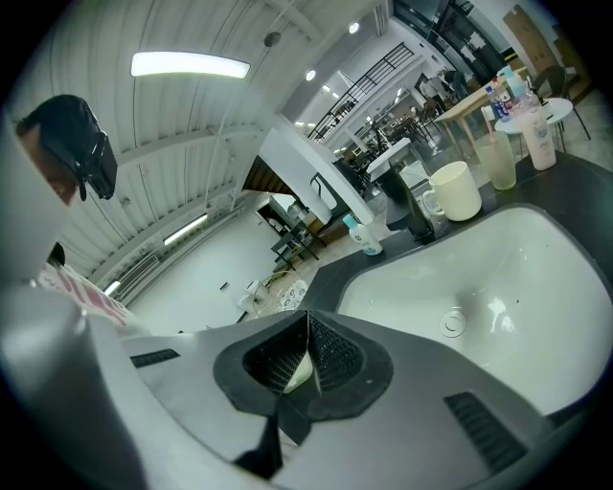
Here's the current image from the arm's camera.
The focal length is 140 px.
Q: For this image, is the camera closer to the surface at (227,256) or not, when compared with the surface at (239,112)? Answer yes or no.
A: No.
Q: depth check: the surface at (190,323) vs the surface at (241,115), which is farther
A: The surface at (190,323), by depth.
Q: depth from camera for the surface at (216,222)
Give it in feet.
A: It's roughly 12.6ft from the lens.
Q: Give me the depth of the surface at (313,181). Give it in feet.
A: Approximately 9.6ft.
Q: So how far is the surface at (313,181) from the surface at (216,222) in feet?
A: approx 9.9ft
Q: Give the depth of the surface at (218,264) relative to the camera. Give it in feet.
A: The surface at (218,264) sits about 12.0ft away.
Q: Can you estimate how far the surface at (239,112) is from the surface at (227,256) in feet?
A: They're about 11.6ft apart.
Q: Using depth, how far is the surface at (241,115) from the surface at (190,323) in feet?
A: I get 15.1ft.
